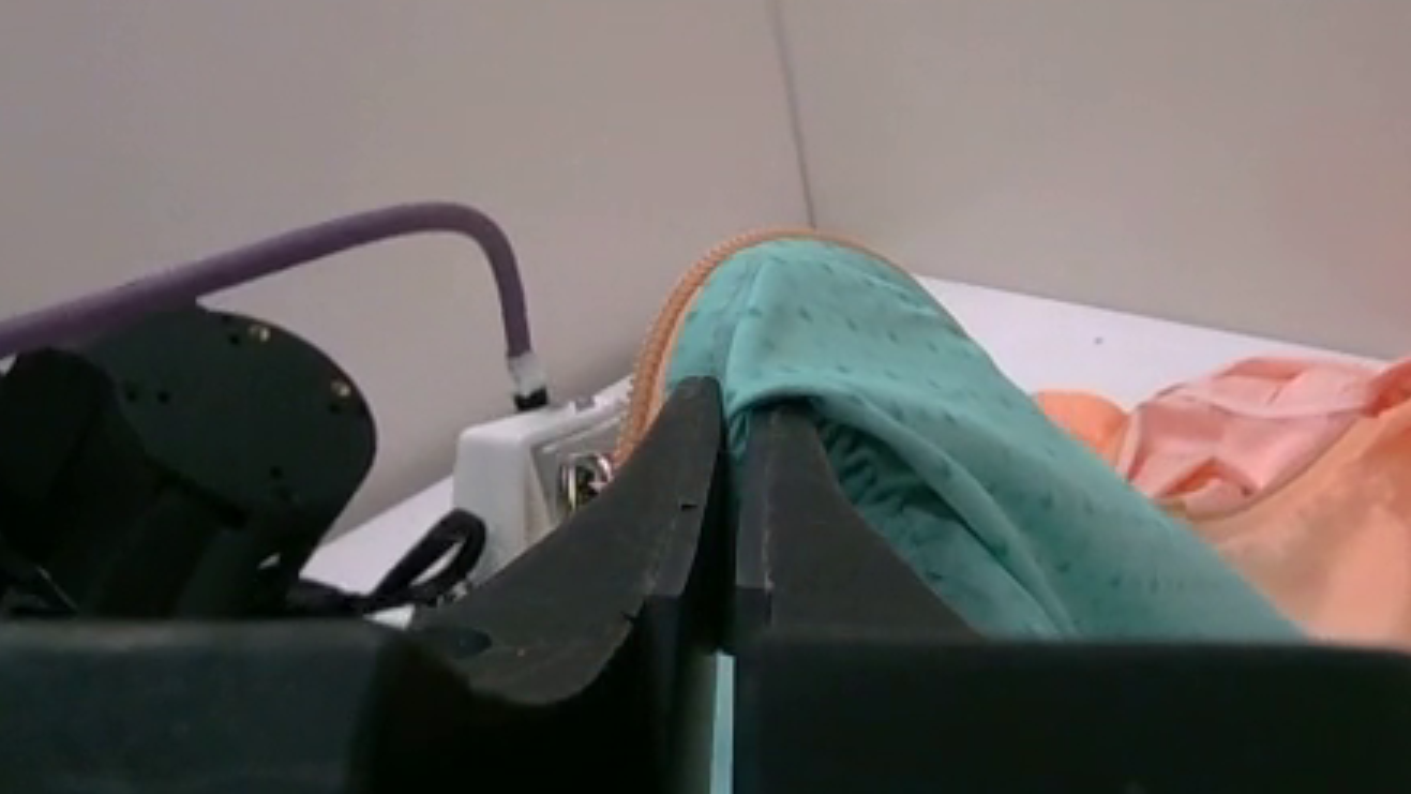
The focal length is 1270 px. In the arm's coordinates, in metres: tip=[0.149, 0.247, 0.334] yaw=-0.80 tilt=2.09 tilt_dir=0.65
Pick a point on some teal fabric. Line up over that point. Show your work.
Teal fabric: pixel (1001, 509)
Going straight down, the gripper lands at: (740, 413)
Offset right in the picture ≈ 0.028 m
Offset up in the picture ≈ -0.002 m
Picture right, in the arm's axes = (cos(yaw), sin(yaw)) = (cos(-0.80), sin(-0.80)) = (0.697, -0.717)
Picture up, in the arm's axes = (-sin(yaw), cos(yaw)) = (0.717, 0.697)
Move = offset right * picture right + offset up * picture up = 0.028 * (0.697, -0.717) + (-0.002) * (0.717, 0.697) = (0.018, -0.021) m
New position = tip + move = (0.149, 0.247) + (0.018, -0.021) = (0.167, 0.226) m
Distance to move = sqrt(0.018^2 + (-0.021)^2) = 0.028 m
Already lined up (within 0.02 m)? 0.028 >= 0.02, so no
